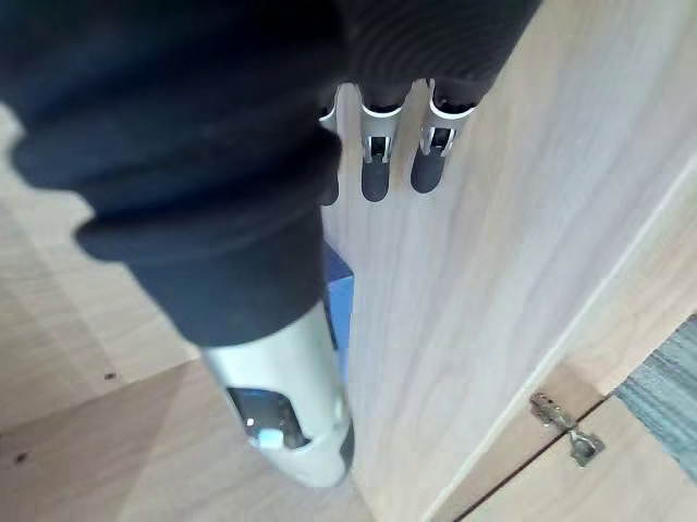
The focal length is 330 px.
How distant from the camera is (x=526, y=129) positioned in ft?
0.358

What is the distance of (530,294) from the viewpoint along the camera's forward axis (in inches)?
5.20

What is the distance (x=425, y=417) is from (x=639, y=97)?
0.214 meters

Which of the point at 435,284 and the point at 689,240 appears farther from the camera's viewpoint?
the point at 689,240

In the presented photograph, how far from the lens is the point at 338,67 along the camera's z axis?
0.162ft

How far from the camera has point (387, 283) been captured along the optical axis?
224 mm

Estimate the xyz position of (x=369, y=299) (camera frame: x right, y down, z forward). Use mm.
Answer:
(24, 20, 252)

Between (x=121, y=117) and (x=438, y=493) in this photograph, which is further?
(x=438, y=493)

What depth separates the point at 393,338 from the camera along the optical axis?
0.240 metres

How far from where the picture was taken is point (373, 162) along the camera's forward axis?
0.152 metres

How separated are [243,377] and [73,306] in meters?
0.372

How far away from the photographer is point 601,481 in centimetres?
43.7

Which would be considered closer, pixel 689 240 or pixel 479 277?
pixel 479 277

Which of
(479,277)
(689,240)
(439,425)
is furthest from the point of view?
(689,240)

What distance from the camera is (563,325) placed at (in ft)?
0.405

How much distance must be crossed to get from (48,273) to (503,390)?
0.381 metres

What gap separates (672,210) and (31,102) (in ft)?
0.445

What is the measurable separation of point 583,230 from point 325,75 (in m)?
0.099

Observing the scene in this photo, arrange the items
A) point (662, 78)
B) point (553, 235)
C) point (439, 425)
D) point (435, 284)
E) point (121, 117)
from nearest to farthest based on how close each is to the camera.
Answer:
point (121, 117) < point (662, 78) < point (553, 235) < point (435, 284) < point (439, 425)

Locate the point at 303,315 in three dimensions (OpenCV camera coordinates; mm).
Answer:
(-6, 8, 60)

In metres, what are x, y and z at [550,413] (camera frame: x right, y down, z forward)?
(0.323, 0.215, 0.502)

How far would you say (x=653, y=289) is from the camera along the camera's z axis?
17.20 inches

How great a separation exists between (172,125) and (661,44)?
0.357 ft
